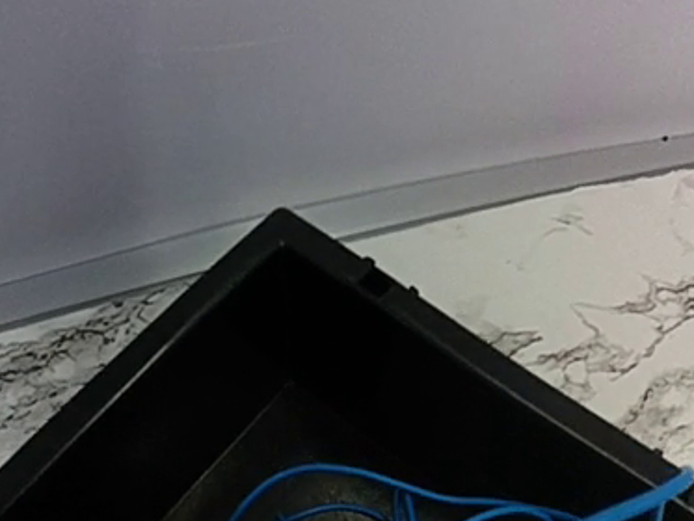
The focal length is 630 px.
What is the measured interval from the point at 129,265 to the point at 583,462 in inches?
7.91

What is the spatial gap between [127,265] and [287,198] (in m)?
0.077

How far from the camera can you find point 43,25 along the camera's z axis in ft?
0.578

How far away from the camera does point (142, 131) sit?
8.81 inches

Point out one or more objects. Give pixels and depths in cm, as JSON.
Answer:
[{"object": "black bin", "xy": [123, 440], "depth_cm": 14.3}]

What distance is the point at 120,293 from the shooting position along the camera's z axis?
251mm

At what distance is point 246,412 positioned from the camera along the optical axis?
0.656ft

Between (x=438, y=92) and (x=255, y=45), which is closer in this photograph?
(x=255, y=45)

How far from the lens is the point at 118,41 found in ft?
0.628

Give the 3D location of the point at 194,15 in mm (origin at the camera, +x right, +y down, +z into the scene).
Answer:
(-50, -82, 194)

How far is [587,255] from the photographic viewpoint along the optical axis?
266mm

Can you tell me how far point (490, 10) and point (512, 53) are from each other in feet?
0.090

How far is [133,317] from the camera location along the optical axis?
0.778ft

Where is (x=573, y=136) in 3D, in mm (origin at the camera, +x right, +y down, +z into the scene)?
(118, -66, 310)

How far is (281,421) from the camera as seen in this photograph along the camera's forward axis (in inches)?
8.26

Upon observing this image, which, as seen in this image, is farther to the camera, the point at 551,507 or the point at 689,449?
the point at 689,449

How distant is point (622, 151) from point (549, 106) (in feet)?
0.187

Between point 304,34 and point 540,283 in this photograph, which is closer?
point 304,34
